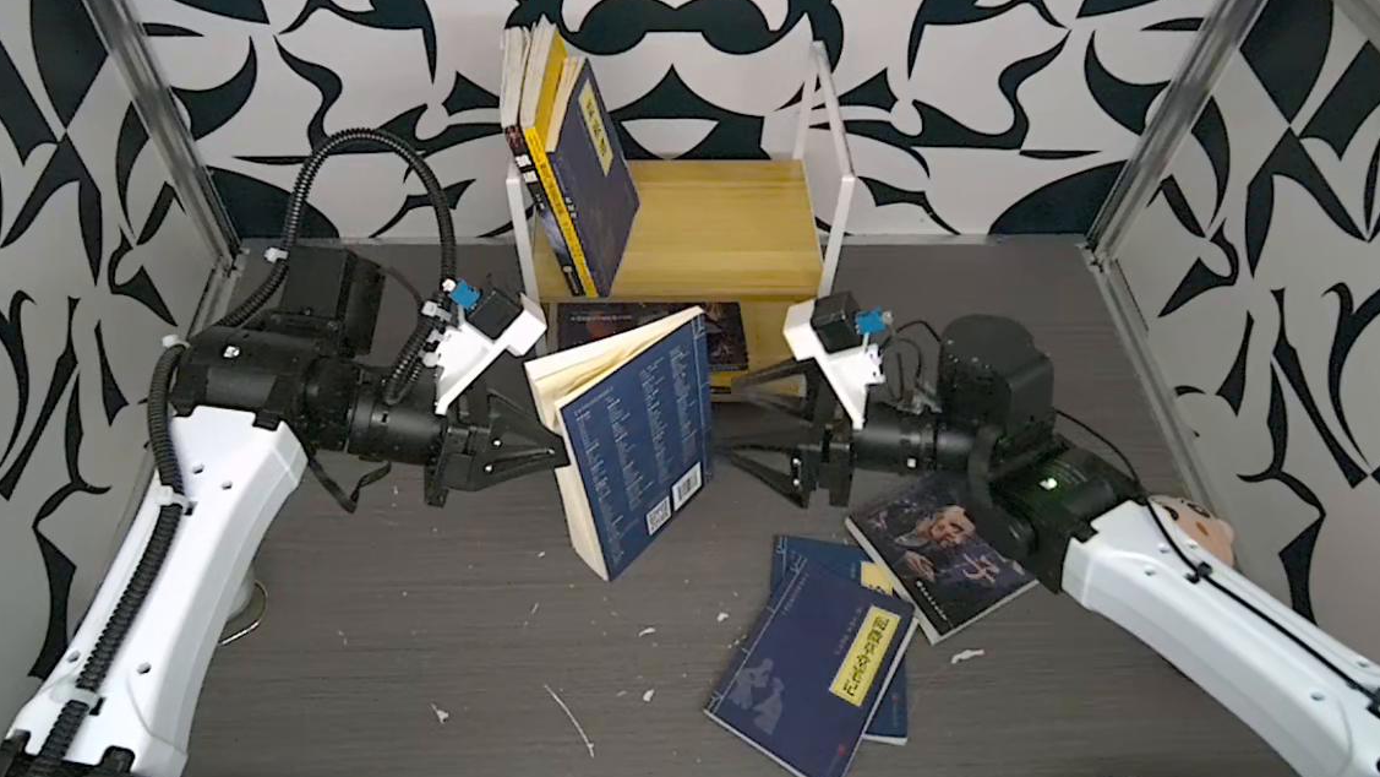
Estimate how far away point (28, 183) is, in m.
0.887
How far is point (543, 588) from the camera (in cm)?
93.8
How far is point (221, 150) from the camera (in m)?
1.177
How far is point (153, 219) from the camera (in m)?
1.123
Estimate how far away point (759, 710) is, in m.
0.837
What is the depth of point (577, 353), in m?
0.641
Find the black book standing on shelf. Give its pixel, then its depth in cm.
(521, 148), 76.4 cm
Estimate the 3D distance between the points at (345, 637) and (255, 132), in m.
0.630
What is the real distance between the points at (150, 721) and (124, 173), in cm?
82.3
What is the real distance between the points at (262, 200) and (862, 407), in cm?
90.5
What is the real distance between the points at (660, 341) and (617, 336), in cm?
3.0
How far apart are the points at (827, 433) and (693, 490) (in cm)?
15.0
